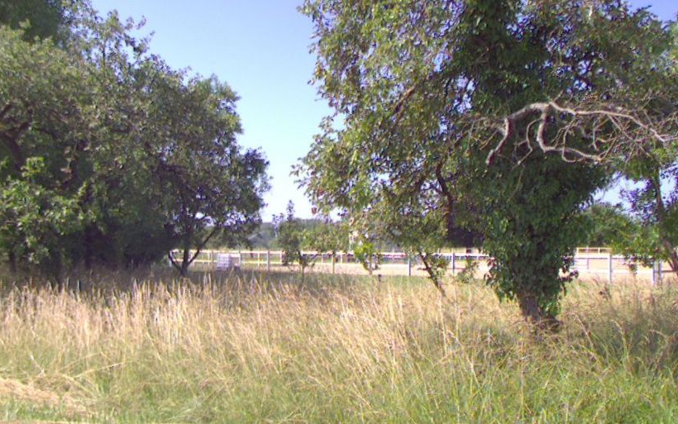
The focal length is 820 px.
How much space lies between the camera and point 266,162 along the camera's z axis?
26.0 metres

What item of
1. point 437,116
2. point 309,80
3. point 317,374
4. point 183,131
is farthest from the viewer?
point 183,131

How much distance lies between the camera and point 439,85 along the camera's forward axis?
36.9 feet

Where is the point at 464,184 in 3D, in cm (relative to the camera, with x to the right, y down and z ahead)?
(175, -36, 1205)

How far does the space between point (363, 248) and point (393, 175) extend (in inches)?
350

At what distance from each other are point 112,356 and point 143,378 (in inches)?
27.4

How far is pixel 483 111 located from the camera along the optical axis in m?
8.96

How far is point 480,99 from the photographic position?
925 cm

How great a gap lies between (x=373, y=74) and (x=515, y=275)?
2.82m

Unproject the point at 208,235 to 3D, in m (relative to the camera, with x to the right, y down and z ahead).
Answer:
(-3.91, 0.67, 24.21)

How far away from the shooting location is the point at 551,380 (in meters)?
8.21

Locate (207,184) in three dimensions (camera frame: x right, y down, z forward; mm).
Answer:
(-3089, -625, 18987)

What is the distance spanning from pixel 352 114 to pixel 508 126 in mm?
2770

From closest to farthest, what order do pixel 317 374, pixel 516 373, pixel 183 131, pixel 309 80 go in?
pixel 317 374 → pixel 516 373 → pixel 309 80 → pixel 183 131

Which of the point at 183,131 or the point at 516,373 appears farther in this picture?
the point at 183,131

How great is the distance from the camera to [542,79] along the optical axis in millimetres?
9288

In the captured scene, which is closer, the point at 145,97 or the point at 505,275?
the point at 505,275

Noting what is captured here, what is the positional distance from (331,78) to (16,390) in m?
4.88

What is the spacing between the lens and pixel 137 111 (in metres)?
15.6

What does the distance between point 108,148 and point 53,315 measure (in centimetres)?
583

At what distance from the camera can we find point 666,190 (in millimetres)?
15971

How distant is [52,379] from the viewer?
8.86 metres
